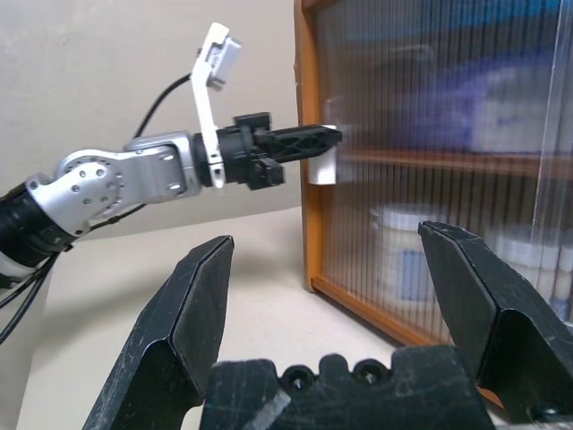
Guess how far the spot at (21,280) is from the lens.

Close to 26.7 centimeters.

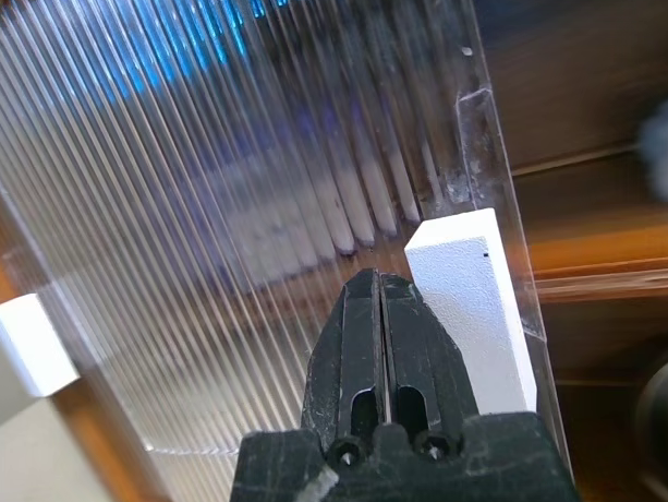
Guess how far the spot at (432,480) is from the lens.

Close to 5.5 centimeters.

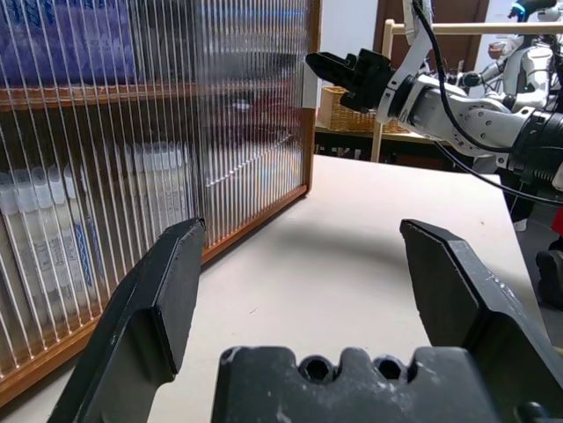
Guess how far the spot at (93,173) is from the lens.

Close to 22.8 centimeters.

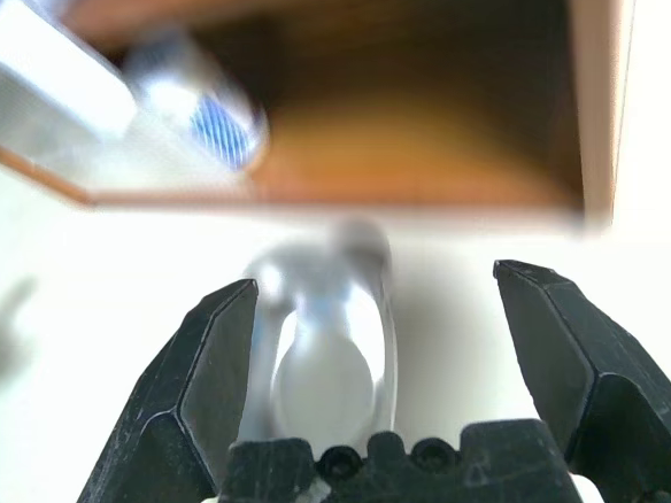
Guess how far the spot at (283,417) is from the lens.

Close to 22.0 centimeters.

